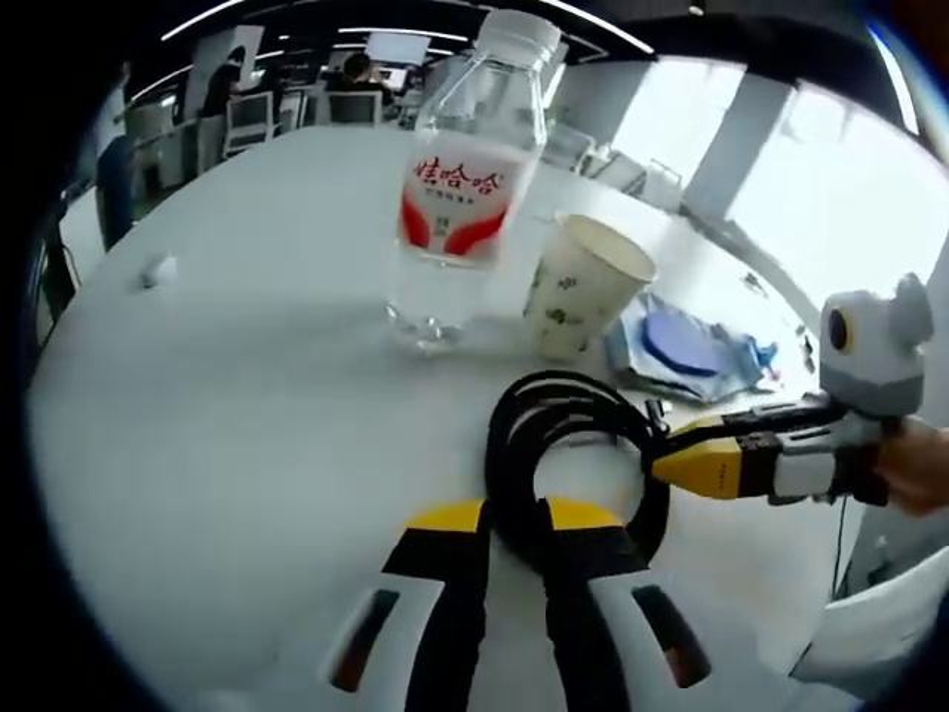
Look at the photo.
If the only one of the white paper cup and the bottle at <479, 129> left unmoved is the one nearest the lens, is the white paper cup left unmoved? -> No
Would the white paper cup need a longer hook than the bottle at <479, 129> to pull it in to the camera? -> Yes
